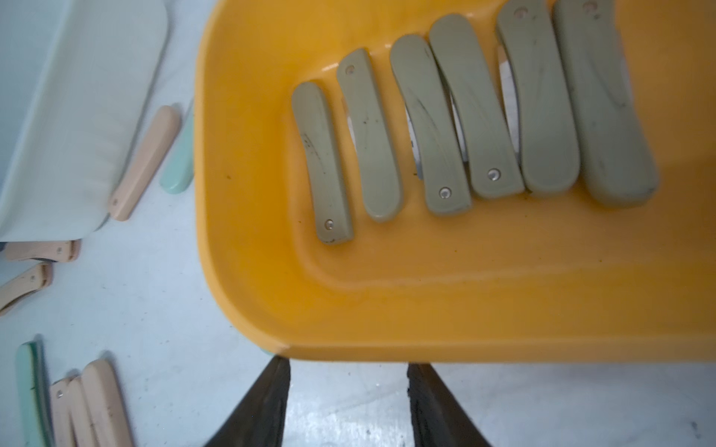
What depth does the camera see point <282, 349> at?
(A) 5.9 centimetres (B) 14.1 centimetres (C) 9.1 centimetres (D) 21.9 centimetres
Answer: C
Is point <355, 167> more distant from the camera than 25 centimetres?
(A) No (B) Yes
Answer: A
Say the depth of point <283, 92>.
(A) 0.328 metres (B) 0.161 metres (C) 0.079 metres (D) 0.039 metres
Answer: B
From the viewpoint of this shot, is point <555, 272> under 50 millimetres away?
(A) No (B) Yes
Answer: A
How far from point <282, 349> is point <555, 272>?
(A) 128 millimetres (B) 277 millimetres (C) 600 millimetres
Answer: A
